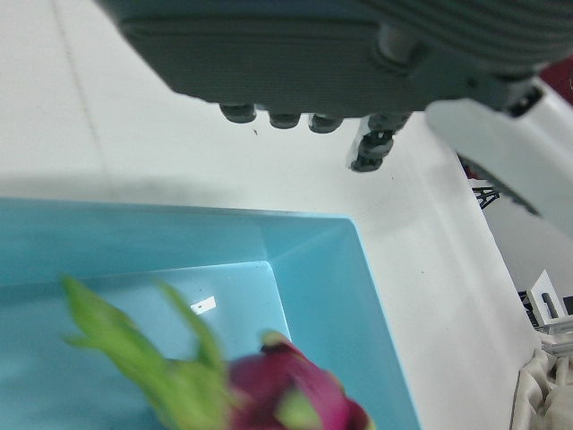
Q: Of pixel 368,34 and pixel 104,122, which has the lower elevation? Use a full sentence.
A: The one that's lower is pixel 104,122.
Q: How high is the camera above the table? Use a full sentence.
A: The camera is 27.0 cm above the table.
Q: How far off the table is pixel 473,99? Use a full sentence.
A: Pixel 473,99 is 25.9 cm above the table.
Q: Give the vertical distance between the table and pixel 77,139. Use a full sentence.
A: Pixel 77,139 is 0.0 cm above the table.
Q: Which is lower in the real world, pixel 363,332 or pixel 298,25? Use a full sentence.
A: The one that's lower is pixel 363,332.
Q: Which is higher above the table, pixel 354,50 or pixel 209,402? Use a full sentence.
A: The one that's higher is pixel 354,50.
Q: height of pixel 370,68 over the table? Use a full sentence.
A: Pixel 370,68 is 24.5 cm above the table.
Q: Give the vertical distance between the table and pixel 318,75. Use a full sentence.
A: Relative to the table, the height of pixel 318,75 is 23.5 cm.
